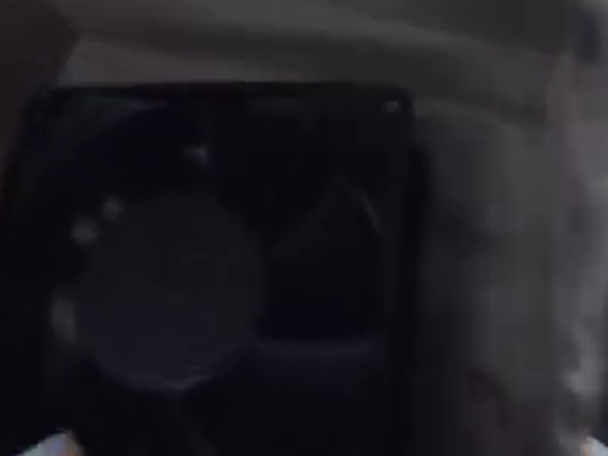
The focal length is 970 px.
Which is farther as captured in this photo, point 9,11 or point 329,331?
point 9,11

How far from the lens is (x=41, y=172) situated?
202mm

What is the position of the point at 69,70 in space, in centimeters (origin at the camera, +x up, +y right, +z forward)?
(4.7, -6.8, 27.0)

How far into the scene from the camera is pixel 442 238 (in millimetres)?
221

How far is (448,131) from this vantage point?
231 mm

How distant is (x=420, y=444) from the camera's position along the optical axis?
0.665 feet

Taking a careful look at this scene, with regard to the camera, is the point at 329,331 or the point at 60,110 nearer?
the point at 329,331

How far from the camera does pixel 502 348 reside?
0.680 ft

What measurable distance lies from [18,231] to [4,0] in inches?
3.06

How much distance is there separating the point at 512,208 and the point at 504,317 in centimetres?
2.6

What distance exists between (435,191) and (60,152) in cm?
8.7

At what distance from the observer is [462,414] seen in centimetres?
20.4

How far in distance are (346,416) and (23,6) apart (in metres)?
0.152

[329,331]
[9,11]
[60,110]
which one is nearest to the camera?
[329,331]

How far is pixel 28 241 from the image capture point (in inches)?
7.75

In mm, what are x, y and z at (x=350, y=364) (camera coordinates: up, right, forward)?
(-23, 8, 166)

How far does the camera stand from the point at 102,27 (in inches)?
10.48

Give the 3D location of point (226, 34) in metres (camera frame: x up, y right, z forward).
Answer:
(0.051, -0.020, 0.249)

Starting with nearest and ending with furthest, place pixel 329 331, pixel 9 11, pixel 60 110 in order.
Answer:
pixel 329 331
pixel 60 110
pixel 9 11

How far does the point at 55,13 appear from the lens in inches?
10.26

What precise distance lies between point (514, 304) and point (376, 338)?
0.056 meters

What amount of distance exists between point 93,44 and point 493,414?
15.7cm
